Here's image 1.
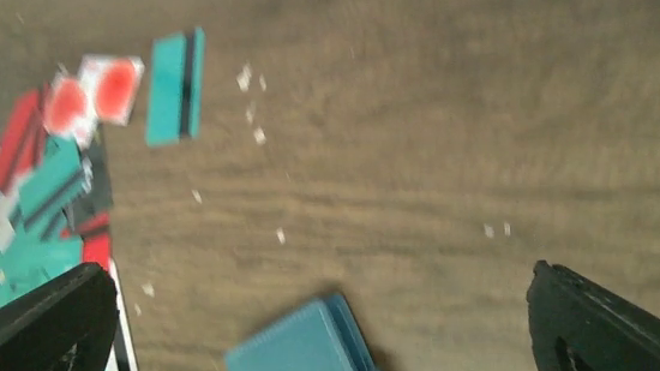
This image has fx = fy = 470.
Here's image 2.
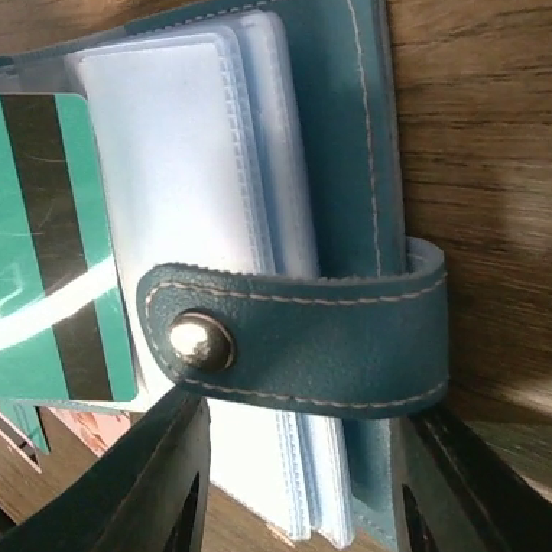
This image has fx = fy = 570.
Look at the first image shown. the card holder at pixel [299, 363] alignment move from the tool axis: 1.0 cm to the left and 13.9 cm down.
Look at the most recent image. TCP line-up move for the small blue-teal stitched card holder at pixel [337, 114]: 0.5 cm to the right and 5.0 cm up.
